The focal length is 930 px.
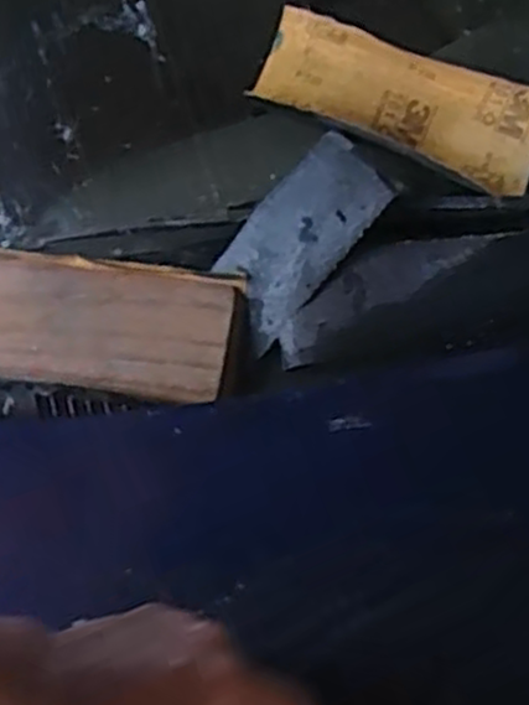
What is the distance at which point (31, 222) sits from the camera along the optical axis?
2.426 feet

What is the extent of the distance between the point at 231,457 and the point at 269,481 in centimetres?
3.3

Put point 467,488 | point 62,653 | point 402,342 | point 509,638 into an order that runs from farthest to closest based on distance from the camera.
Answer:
point 402,342 > point 467,488 > point 509,638 > point 62,653

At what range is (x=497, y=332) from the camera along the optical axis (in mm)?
679

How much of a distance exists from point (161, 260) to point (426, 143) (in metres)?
0.243

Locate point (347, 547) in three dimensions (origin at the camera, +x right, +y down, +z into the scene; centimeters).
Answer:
(4.9, 11.4, 55.1)

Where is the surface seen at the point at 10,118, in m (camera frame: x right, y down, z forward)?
(-0.210, -0.193, 0.756)

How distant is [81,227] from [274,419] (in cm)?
23.5

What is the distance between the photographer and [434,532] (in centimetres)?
55.4

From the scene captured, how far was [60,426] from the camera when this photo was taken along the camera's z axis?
0.650 meters

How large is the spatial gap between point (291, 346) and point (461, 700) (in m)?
0.284

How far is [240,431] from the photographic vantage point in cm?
62.1

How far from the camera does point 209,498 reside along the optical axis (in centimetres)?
59.5

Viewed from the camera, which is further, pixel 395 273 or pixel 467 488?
pixel 395 273

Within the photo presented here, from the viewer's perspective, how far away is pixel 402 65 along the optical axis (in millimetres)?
754

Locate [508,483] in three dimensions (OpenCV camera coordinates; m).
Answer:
(0.150, 0.080, 0.572)

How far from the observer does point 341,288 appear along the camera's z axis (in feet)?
2.289

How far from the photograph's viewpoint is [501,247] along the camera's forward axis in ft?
2.332

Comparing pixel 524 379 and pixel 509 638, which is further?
pixel 524 379

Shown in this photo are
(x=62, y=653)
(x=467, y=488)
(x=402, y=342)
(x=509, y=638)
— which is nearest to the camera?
(x=62, y=653)

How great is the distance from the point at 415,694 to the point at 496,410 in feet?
0.629

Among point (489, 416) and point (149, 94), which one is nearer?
point (489, 416)

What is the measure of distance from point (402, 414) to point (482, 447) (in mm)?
56
